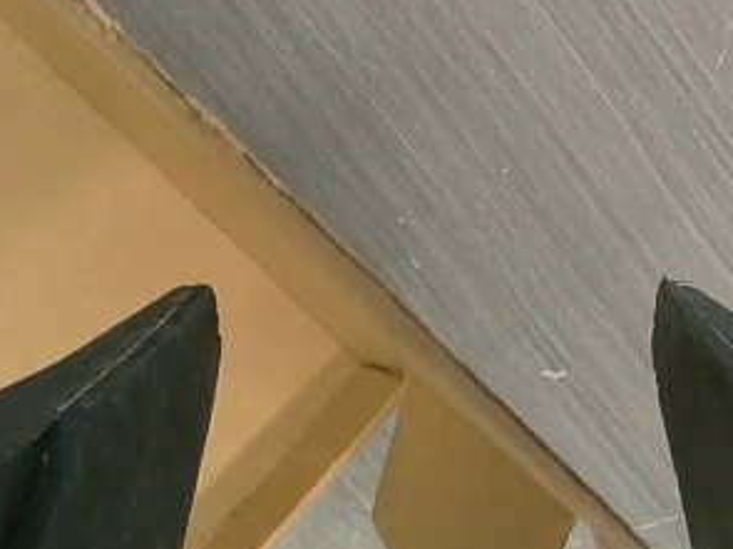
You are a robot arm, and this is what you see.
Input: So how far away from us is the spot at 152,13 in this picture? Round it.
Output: 43 cm
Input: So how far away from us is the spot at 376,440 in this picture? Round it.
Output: 46 cm
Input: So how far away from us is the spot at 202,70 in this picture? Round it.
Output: 43 cm
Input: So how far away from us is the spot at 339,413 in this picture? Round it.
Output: 43 cm
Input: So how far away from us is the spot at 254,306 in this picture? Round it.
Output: 44 cm
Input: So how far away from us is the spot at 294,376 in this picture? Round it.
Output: 45 cm
